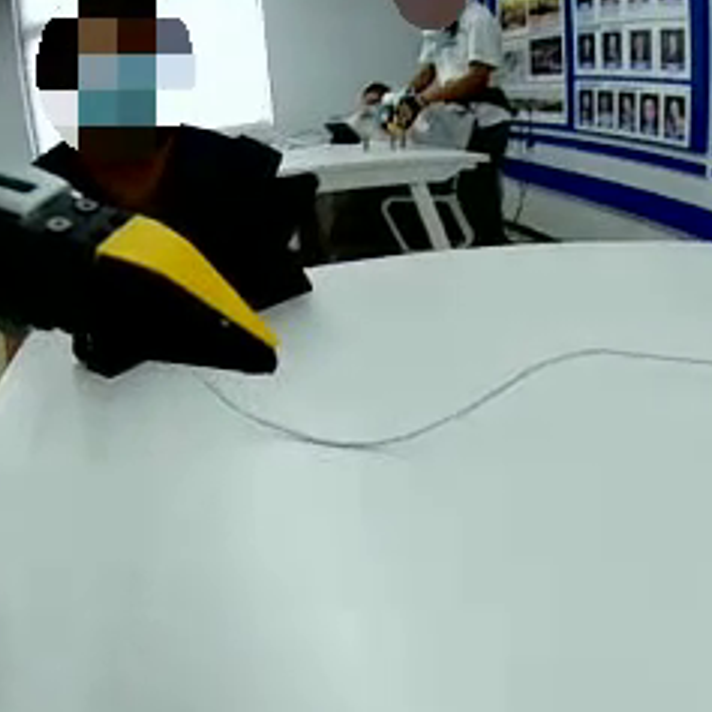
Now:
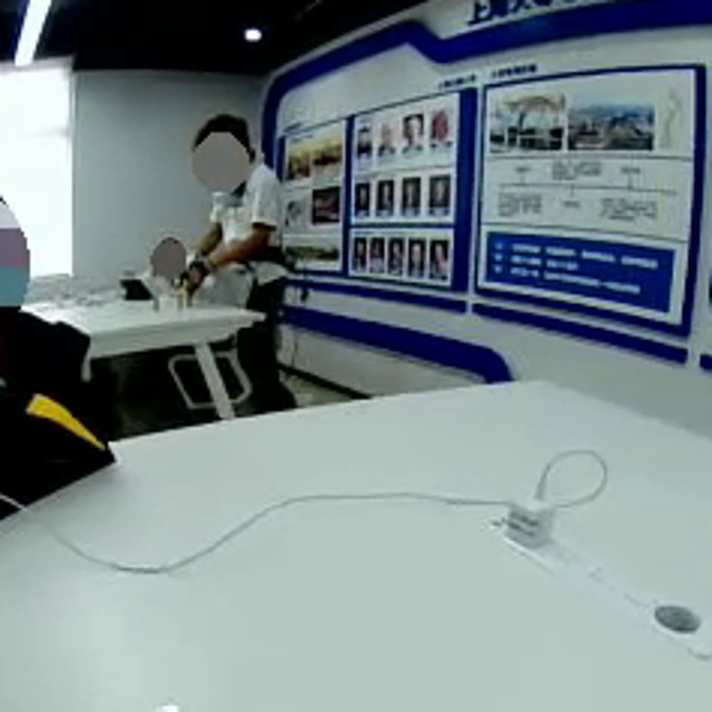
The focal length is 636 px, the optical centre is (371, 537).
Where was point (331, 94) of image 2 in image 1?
out of view
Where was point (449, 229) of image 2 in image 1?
[684, 86]
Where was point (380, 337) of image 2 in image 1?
[612, 197]
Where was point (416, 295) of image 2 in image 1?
[650, 154]
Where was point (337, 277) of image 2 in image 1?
[563, 131]
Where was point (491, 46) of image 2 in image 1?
out of view
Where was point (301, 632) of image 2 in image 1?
[617, 594]
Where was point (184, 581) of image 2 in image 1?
[410, 473]
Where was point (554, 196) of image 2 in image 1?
out of view
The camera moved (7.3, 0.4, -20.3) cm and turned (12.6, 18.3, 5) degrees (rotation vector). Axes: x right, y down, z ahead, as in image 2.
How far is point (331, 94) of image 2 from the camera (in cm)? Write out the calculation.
In image 1: out of view, so can't triangulate
Estimated depth ≈ 337.4 cm
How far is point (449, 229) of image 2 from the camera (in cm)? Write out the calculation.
In image 1: (684, 86)
Lens distortion: too large to triangulate
Estimated depth ≈ 292.2 cm
